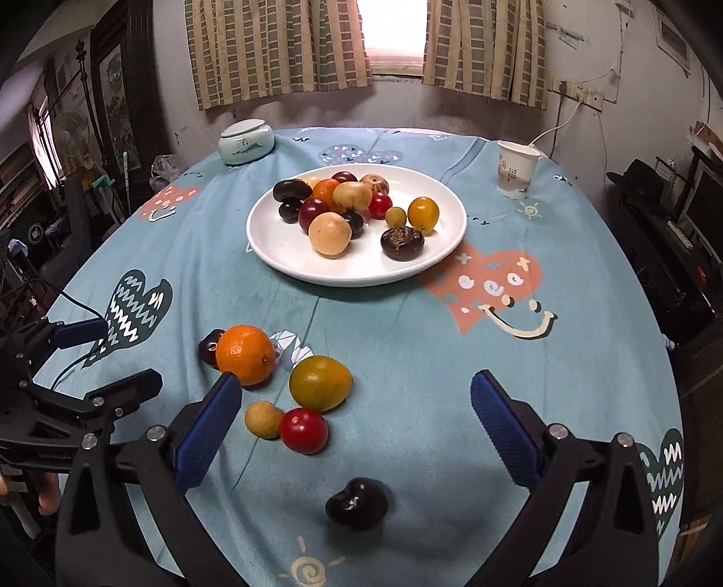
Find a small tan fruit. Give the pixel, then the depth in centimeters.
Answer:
[264, 419], 16.3 centimeters

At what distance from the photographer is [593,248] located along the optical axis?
0.273 meters

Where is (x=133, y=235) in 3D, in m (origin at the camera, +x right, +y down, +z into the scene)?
(-0.410, -0.110, 0.377)

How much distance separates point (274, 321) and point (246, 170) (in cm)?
41.3

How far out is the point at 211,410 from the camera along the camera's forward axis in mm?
81

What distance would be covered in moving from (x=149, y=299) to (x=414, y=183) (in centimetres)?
38.3

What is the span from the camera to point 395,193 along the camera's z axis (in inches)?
14.56

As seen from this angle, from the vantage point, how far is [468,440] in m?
0.162

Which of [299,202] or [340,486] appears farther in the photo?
[299,202]

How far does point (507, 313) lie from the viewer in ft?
0.758

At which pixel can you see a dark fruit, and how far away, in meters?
(208,347), 0.203 meters

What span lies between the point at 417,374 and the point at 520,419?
13.1 centimetres

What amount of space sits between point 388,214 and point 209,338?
0.752 feet

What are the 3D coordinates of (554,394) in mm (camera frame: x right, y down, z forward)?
(157, 79, 171)

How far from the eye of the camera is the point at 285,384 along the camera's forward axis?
203 millimetres

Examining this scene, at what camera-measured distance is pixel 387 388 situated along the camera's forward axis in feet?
0.641

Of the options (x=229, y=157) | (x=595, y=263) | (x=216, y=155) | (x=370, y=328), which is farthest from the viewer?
(x=216, y=155)

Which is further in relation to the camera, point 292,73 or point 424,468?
point 292,73

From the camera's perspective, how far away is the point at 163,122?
1.111 meters
